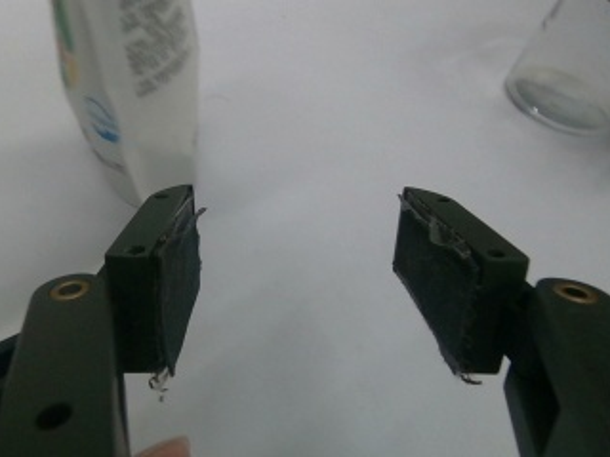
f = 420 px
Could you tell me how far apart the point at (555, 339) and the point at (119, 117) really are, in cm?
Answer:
About 13.7cm
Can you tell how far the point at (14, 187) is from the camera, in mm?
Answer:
About 174mm
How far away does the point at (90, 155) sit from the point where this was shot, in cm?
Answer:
About 19.4cm
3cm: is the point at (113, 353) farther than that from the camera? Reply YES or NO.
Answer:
YES
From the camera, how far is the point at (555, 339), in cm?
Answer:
About 6.6cm
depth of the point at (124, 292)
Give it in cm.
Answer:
About 7.5cm
